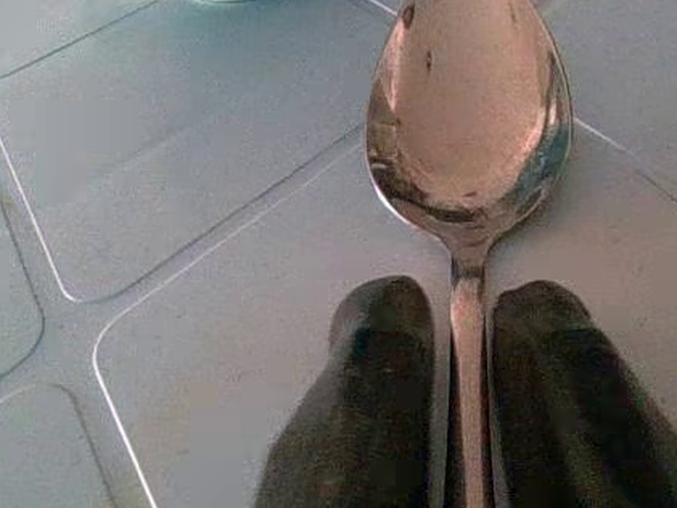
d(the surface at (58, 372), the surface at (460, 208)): 0.079 metres
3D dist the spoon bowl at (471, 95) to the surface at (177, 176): 0.067 metres
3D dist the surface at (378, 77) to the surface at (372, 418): 0.087 metres
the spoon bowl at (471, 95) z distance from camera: 0.129 metres
